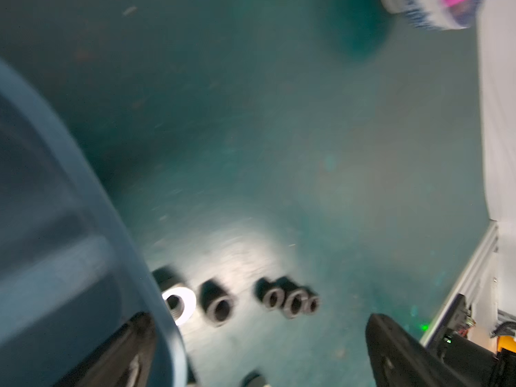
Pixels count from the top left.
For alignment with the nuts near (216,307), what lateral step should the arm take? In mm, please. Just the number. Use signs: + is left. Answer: 31
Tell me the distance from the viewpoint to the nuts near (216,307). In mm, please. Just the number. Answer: 162
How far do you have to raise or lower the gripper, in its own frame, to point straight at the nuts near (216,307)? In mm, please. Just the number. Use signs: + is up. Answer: -50
